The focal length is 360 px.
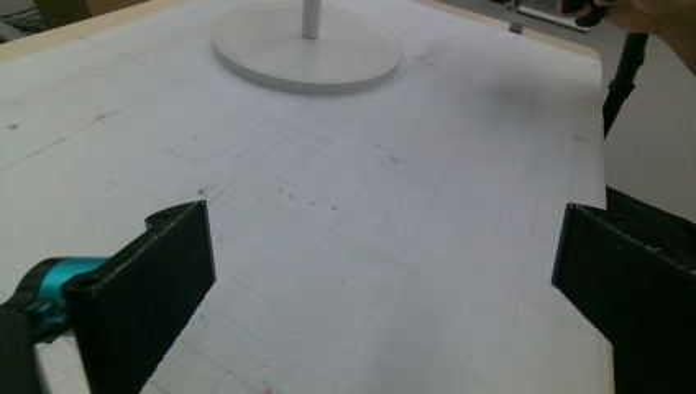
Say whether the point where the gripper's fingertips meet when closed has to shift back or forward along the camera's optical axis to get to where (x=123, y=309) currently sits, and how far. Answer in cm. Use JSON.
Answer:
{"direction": "back", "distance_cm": 5.3}

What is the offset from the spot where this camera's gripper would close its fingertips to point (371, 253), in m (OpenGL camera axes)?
(0.005, -0.028, -0.109)

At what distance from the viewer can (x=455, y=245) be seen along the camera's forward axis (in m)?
0.236

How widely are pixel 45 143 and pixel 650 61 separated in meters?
3.109

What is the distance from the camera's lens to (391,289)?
0.678 feet

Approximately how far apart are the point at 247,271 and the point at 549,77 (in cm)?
43.1

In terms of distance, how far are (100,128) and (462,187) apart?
28.0cm

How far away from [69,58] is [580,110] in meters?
0.519

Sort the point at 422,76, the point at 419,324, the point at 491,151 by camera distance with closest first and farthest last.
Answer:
1. the point at 419,324
2. the point at 491,151
3. the point at 422,76

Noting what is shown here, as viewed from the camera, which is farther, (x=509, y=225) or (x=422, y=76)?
(x=422, y=76)

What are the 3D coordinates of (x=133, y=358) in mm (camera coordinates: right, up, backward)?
(-38, -29, -62)

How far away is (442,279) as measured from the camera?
216mm

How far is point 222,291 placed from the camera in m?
0.193

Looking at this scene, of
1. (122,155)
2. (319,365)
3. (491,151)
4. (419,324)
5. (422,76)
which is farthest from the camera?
(422,76)

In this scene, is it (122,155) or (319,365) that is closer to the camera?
(319,365)

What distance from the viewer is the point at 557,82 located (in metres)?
0.432

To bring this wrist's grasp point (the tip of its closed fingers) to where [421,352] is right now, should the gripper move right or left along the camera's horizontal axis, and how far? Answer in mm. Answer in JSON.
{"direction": "right", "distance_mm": 28}

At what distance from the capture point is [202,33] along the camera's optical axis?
0.395m

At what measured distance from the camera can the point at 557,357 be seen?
0.628 feet

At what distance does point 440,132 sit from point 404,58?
14.2 cm

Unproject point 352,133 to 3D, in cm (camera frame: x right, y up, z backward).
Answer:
(0.3, 5.4, -30.4)

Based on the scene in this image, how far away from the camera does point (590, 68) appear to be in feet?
1.578

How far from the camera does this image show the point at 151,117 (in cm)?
28.5

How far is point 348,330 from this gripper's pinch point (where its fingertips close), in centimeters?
9.7

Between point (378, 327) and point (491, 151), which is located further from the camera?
point (491, 151)

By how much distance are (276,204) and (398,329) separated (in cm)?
11.1

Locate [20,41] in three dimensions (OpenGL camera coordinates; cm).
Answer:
(-31.1, 14.7, -33.6)
